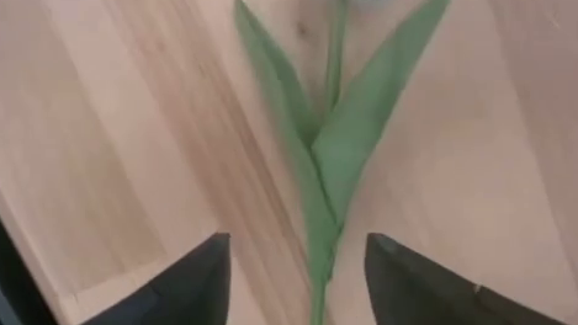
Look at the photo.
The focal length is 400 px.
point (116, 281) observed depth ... 140 mm.
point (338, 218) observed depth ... 148 mm.
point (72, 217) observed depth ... 135 mm.
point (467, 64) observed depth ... 149 mm.
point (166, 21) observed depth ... 131 mm.
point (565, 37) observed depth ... 152 mm.
